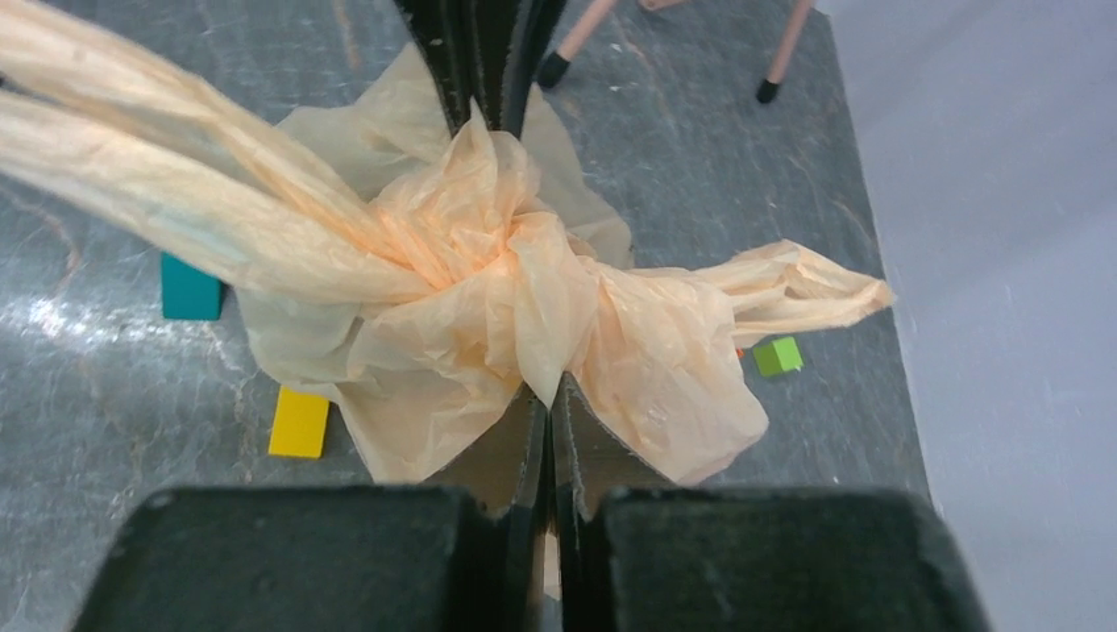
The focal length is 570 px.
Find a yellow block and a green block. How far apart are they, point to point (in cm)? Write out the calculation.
Yellow block: pixel (299, 421), depth: about 29.6 cm
Green block: pixel (779, 357), depth: about 44.9 cm
Gap across the image: about 31.1 cm
Depth gap = 44.9 - 29.6 = 15.3 cm
Distance = sqrt(gap across the image^2 + depth gap^2) = sqrt(31.1^2 + 15.3^2) = 34.7 cm
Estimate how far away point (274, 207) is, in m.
0.138
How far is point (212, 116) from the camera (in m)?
0.131
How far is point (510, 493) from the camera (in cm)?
7.4
